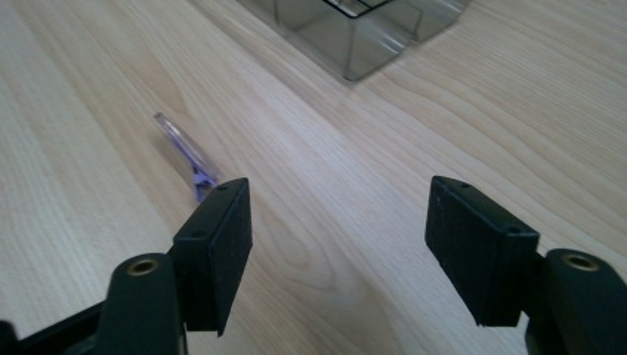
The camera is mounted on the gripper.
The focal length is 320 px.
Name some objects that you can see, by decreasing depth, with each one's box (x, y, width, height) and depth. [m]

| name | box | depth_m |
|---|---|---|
| clear plastic container | [238, 0, 232, 80] | 0.155 |
| purple hair clip | [154, 112, 66, 91] | 0.143 |

